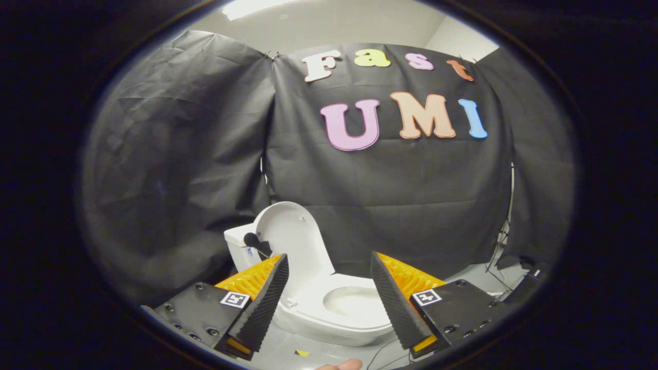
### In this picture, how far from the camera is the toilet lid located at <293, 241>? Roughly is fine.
61 centimeters

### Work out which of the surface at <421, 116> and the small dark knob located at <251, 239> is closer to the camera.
the small dark knob located at <251, 239>

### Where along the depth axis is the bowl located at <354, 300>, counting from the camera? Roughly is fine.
48 centimeters

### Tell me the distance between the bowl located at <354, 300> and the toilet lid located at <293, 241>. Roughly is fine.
35 centimeters

